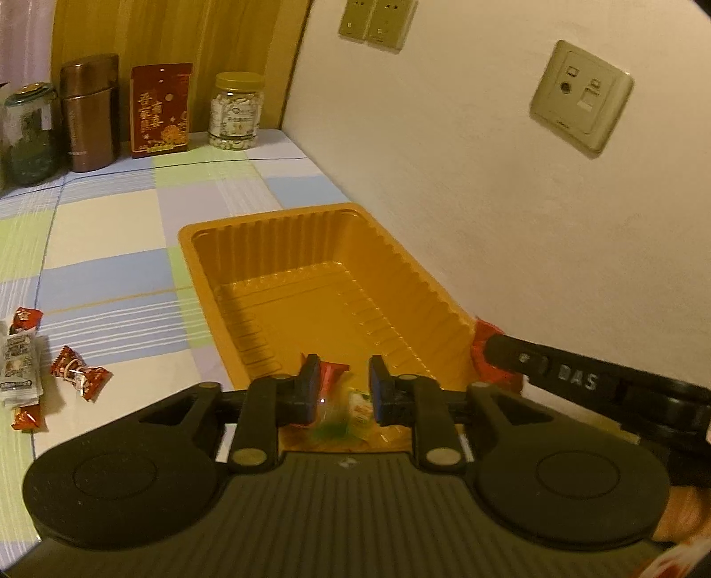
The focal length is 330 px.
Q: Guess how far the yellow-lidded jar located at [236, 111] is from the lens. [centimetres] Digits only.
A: 50.9
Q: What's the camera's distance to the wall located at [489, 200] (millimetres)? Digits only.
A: 325
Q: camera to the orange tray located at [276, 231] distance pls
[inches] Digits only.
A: 13.3
